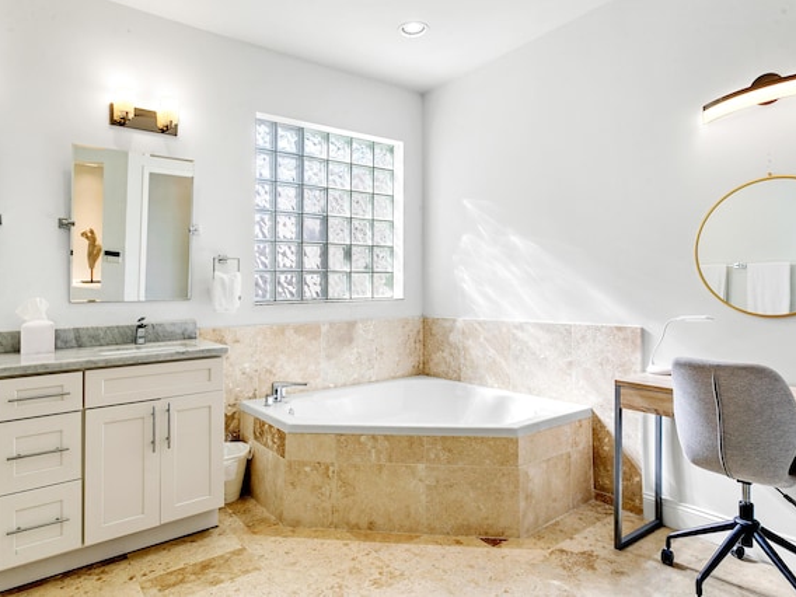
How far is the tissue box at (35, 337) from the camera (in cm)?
237.3
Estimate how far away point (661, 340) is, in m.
2.49
